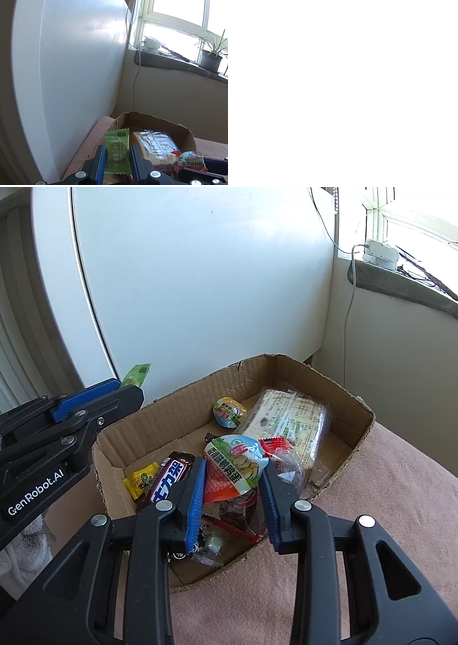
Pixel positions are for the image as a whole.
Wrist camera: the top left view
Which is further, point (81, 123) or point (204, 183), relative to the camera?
point (81, 123)

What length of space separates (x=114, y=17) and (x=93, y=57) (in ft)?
0.565

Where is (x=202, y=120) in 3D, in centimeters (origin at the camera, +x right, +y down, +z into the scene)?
(55.2, 15.2, 69.1)

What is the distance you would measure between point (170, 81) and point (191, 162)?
0.622m

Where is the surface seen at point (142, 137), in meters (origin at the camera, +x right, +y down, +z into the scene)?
(0.059, 0.091, 0.257)

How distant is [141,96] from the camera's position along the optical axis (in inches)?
29.16

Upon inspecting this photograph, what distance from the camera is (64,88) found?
18.3cm

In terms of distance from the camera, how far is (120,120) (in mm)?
295

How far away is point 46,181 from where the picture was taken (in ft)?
0.443

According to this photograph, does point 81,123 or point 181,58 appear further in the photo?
point 181,58

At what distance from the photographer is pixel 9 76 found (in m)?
0.080

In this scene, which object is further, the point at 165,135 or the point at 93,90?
the point at 93,90

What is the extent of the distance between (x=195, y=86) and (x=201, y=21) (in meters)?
1.055

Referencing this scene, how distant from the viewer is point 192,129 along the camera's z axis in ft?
2.362

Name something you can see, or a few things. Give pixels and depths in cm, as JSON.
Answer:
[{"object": "plant pot", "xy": [210, 62], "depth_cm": 63.3}, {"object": "green candy packet", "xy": [116, 151], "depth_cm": 11.3}, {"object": "cardboard box", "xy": [186, 132], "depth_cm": 27.4}]

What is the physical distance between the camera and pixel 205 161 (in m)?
0.119

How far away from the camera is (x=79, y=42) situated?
19.8 centimetres

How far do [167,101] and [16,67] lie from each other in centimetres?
73.6
